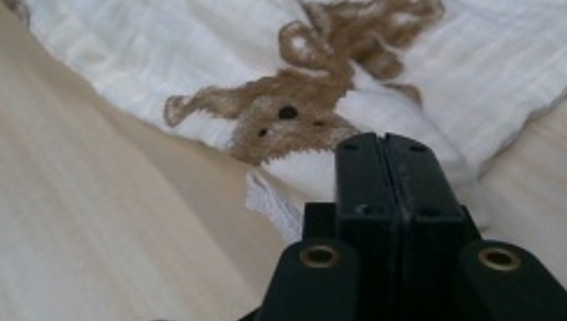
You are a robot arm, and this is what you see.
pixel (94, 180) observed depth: 7.2 inches
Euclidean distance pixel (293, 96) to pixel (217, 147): 1.3 inches
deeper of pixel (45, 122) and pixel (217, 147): pixel (45, 122)
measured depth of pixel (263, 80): 6.5 inches
